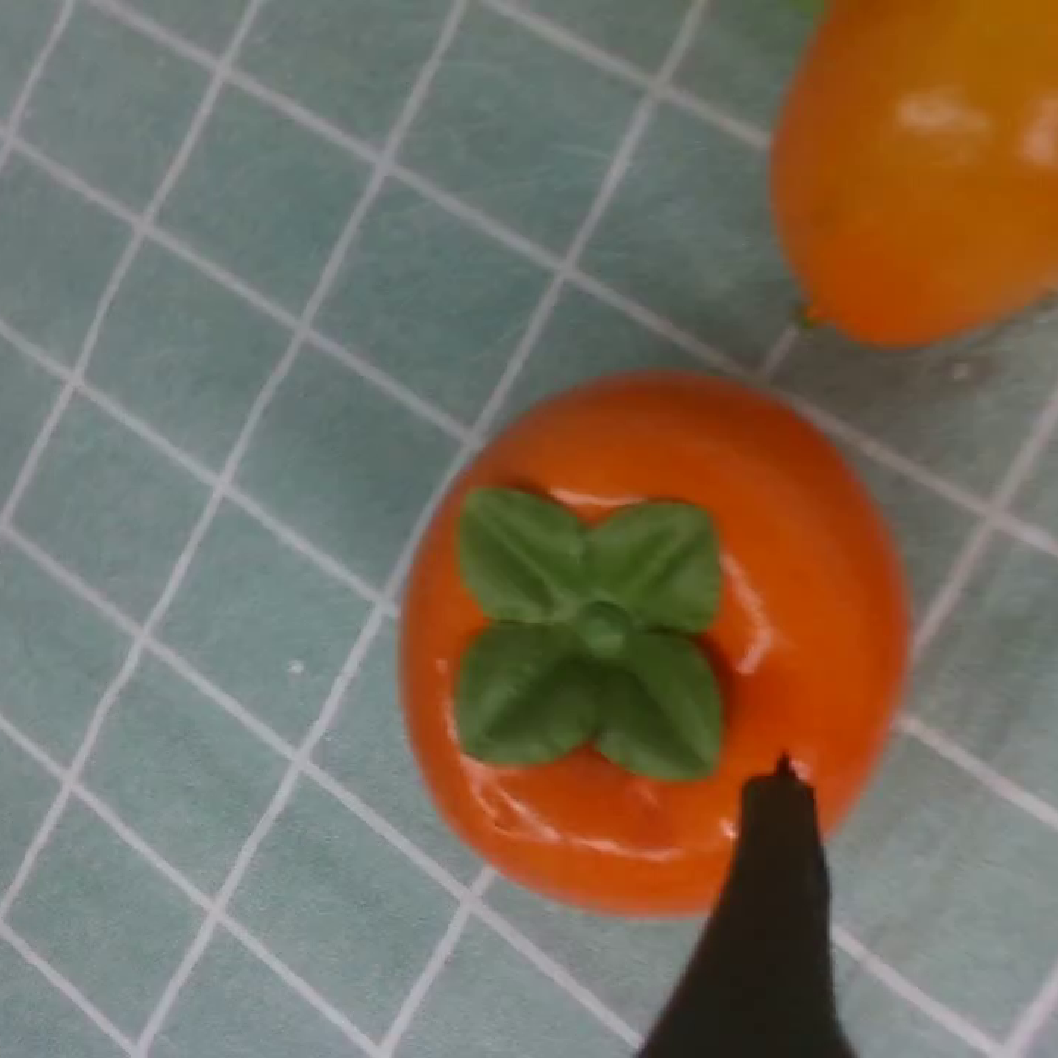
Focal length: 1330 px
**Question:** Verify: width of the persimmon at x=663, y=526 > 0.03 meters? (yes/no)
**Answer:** yes

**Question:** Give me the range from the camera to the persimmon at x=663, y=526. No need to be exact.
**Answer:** 19 centimeters

